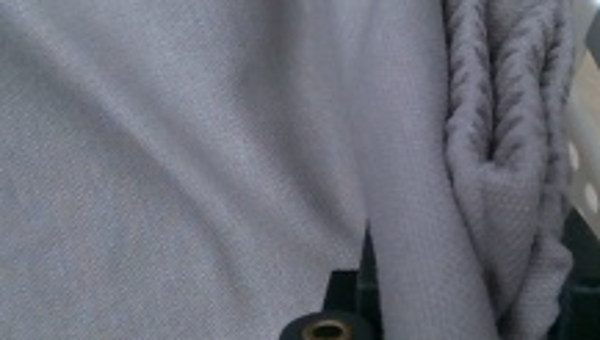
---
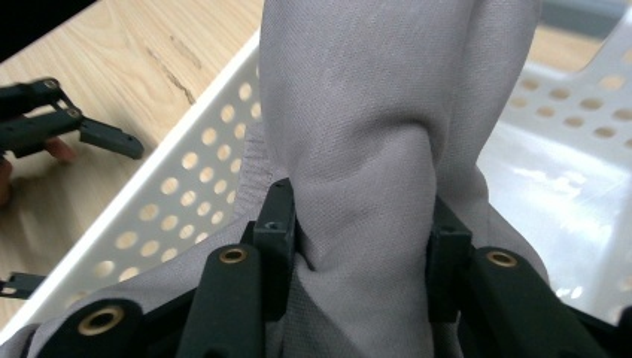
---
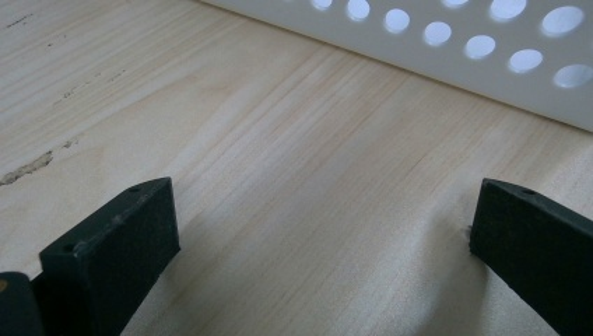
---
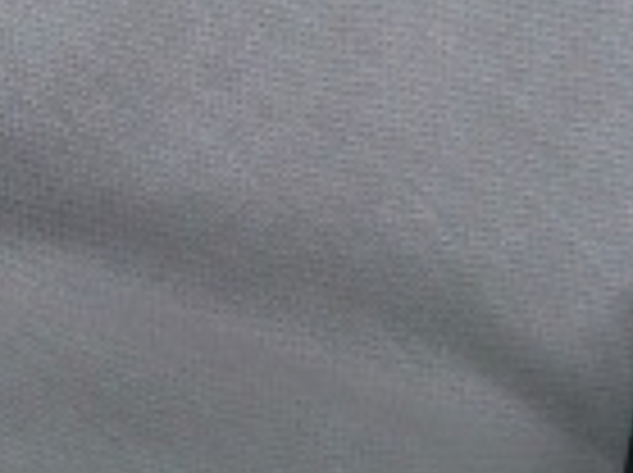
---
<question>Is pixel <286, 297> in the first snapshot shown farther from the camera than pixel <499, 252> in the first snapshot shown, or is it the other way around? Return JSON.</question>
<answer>{"answer": "pixel <286, 297> in the first snapshot shown"}</answer>
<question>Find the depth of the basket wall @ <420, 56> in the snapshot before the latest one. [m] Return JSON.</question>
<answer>{"answer_m": 0.120}</answer>
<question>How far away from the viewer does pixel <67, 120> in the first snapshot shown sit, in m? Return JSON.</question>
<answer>{"answer_m": 0.205}</answer>
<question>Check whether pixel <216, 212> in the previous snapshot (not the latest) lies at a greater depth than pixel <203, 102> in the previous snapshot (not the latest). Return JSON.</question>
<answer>{"answer": false}</answer>
